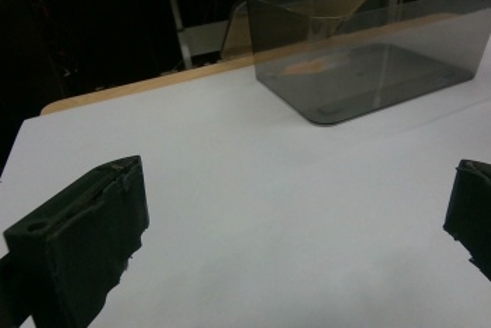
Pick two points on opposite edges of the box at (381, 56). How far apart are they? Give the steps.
True span ≈ 25.2 cm
Endpoints: (254, 56), (480, 56)
Span in the image = 480 − 254 = 226 px
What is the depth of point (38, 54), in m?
1.108
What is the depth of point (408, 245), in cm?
18.4
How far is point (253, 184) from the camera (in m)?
0.239
